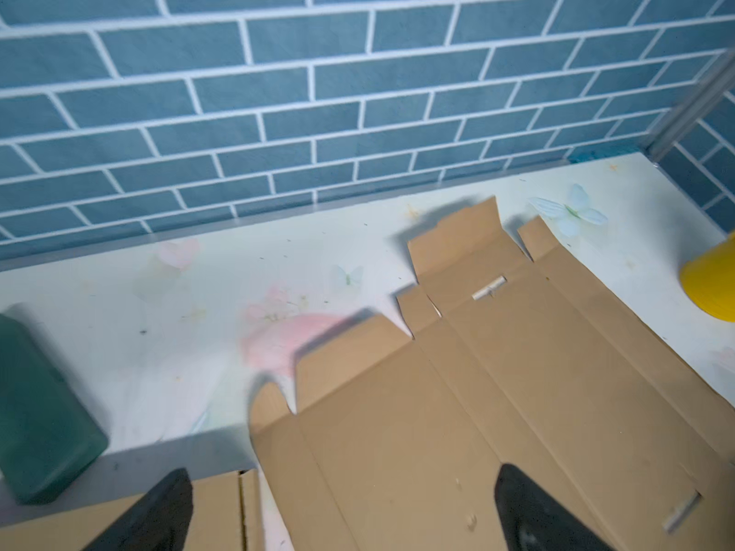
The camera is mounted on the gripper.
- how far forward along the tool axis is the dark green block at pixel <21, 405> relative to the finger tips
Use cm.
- 17.1cm ahead.
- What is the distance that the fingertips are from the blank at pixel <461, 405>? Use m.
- About 0.291m.
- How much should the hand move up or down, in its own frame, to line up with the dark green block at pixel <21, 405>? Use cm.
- The gripper should go 13.3cm down.
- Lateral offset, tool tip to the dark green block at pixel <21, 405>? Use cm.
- It comes to 31.1cm left.
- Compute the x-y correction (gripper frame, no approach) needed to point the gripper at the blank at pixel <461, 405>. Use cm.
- The gripper should go 13.8cm right and 16.5cm down.
